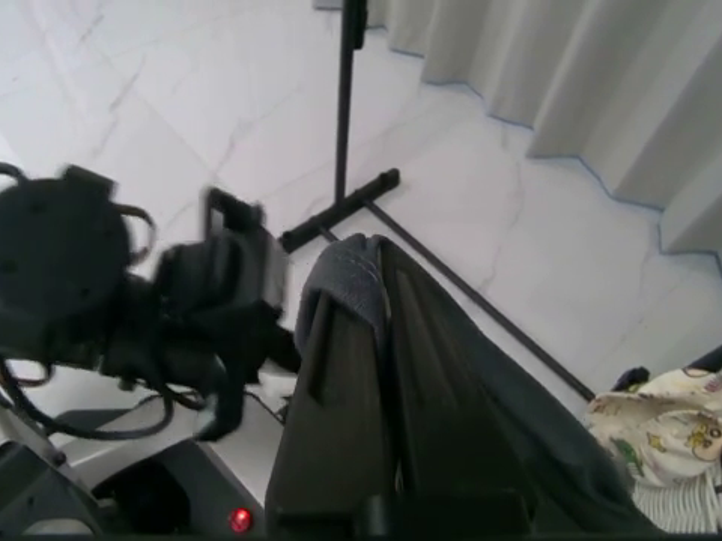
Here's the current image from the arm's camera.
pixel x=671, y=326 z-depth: 113 centimeters.
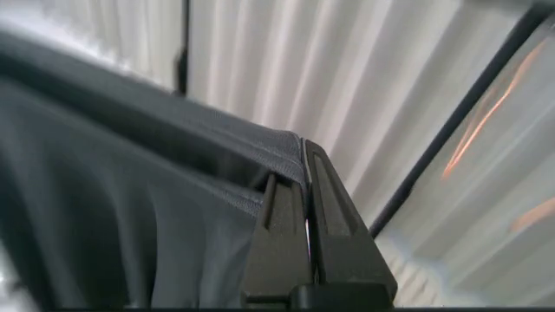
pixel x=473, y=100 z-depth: 48 centimeters.
